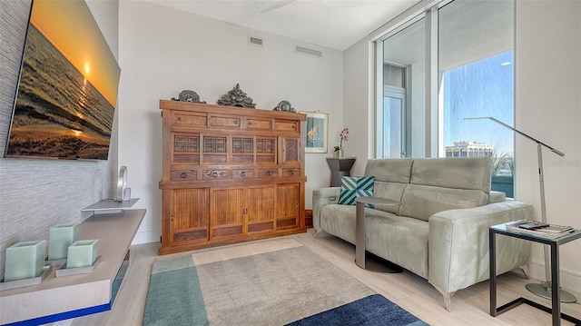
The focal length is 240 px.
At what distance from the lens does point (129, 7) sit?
3055mm

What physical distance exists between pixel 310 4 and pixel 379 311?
11.5 ft

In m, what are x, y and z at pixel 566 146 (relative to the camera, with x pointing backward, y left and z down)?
(-1.98, -2.32, -0.14)

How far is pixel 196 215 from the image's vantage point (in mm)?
2889

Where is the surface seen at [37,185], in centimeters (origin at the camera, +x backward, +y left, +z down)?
(-123, 132, 12)

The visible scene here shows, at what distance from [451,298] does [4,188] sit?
2.81 m

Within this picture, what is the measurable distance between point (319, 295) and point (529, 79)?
274 cm

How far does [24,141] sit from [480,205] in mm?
3178

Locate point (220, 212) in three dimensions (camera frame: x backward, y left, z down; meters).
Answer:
(-3.00, 0.90, 0.62)

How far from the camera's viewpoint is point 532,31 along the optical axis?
218cm

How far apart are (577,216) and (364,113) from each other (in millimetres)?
2716

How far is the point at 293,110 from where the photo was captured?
3605 mm

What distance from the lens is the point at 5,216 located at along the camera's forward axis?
1.00m

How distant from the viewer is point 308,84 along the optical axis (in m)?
4.25

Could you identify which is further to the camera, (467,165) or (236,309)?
(467,165)

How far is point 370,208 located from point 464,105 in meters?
1.77

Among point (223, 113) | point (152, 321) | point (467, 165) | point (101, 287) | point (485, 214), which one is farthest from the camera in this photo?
point (223, 113)

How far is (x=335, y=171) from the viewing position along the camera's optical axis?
4215mm

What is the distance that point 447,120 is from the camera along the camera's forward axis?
10.3ft

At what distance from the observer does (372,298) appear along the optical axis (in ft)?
5.99

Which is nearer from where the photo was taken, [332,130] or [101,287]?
[101,287]

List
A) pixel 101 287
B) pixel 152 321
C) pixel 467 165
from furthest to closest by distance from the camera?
pixel 467 165
pixel 152 321
pixel 101 287

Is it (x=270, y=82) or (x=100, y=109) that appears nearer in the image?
(x=100, y=109)
